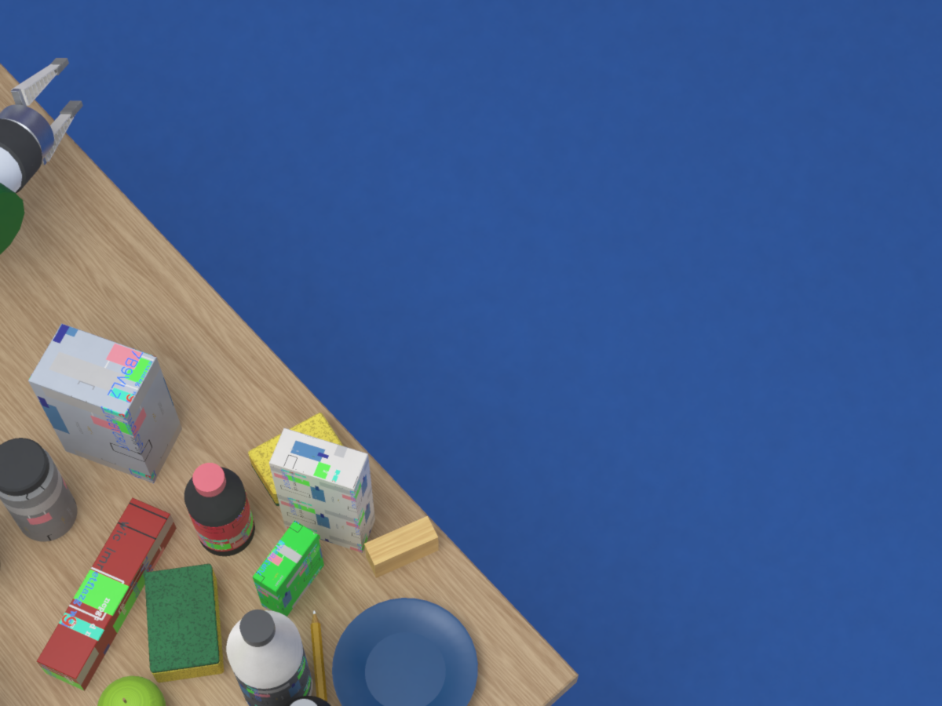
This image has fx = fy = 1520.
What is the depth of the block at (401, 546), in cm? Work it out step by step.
Real size ~ 7.3 cm
Endpoints: (368, 561), (435, 532)
Apparent size = sqrt((435 - 368)**2 + (561 - 532)**2) = 73 px
Distance from the camera = focal length * real size / apparent size = 1520 * 7.3 / 73 = 152.0 cm
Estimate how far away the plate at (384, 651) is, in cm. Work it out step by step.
Real size ~ 13.8 cm
Endpoints: (334, 651), (475, 651)
Apparent size = 475 - 334 = 141 px
Distance from the camera = focal length * real size / apparent size = 1520 * 13.8 / 141 = 148.8 cm
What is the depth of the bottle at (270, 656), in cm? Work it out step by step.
Real size ~ 6.4 cm
Endpoints: (233, 671), (301, 645)
Apparent size = sqrt((301 - 233)**2 + (671 - 645)**2) = 73 px
Distance from the camera = focal length * real size / apparent size = 1520 * 6.4 / 73 = 133.3 cm
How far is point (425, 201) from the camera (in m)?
2.73
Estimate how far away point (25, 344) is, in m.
1.67
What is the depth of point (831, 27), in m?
2.93
